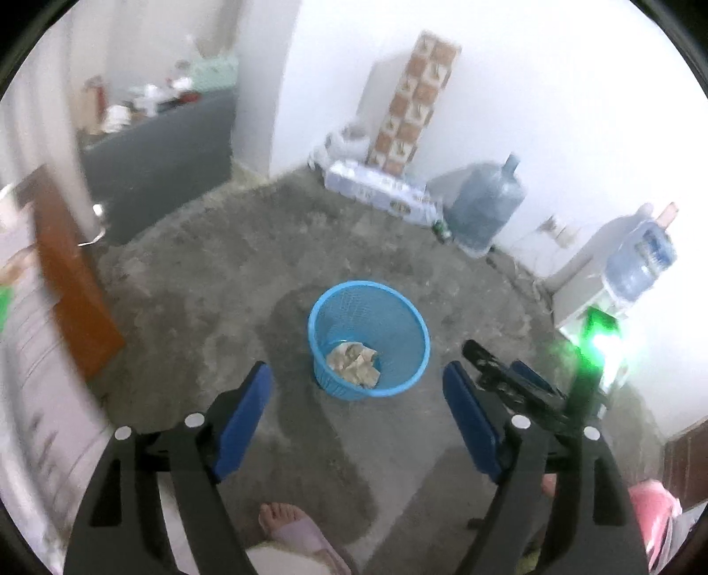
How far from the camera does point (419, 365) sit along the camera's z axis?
53.1cm

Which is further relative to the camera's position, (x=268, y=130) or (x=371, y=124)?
(x=371, y=124)

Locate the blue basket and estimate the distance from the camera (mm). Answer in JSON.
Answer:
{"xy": [370, 341], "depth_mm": 692}

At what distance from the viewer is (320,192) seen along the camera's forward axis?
1079mm

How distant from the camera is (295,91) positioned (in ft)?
2.606

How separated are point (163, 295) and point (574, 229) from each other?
1648 millimetres

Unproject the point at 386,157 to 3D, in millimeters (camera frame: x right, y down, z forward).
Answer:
(145, -632, 1096)

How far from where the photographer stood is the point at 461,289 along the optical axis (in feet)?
3.240

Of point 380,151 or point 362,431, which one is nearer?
point 362,431

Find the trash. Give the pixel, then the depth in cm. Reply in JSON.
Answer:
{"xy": [353, 359], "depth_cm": 66.6}

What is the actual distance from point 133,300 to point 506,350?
1.240m

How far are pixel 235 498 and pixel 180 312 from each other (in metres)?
0.488

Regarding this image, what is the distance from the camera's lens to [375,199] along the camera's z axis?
109.5cm

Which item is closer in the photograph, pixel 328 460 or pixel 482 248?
pixel 328 460

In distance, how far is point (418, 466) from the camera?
58.9 centimetres

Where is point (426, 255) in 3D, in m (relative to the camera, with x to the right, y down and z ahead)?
(0.286, -0.173, 1.040)

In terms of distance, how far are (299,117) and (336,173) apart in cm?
29.6

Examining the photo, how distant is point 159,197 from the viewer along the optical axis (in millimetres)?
712

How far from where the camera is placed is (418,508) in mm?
523
